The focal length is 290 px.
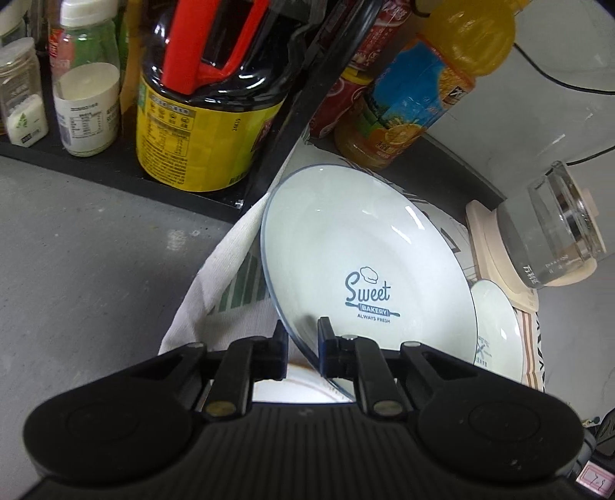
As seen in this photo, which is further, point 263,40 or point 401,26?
point 401,26

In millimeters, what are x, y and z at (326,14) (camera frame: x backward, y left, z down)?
(-197, -21, -227)

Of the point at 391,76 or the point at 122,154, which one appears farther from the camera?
the point at 391,76

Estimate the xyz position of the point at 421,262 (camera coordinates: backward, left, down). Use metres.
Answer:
(-0.234, -0.101, 0.006)

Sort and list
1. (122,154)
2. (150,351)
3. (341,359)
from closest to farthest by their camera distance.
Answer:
(341,359) < (150,351) < (122,154)

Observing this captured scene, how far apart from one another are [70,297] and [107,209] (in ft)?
0.235

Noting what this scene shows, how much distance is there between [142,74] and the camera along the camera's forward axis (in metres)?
0.119

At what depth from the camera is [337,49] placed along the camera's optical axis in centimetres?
9.4

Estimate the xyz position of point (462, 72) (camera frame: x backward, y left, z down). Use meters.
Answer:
(-0.185, -0.139, -0.162)

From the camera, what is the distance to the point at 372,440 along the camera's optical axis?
48 mm

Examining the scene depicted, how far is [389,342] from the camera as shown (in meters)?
0.198

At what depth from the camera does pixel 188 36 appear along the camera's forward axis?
9.1cm

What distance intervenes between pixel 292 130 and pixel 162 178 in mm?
97

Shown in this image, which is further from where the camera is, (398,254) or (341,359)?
(398,254)

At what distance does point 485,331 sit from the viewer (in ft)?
1.004

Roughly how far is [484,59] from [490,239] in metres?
0.254

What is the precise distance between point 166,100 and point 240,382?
13.6cm

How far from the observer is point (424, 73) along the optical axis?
19.9 centimetres

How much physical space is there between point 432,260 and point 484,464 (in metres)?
0.214

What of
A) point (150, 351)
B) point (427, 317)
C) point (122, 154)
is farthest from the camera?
point (427, 317)

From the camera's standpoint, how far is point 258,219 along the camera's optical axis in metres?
0.179

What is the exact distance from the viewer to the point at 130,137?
182mm

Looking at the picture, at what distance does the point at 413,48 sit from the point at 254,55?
6.61 inches
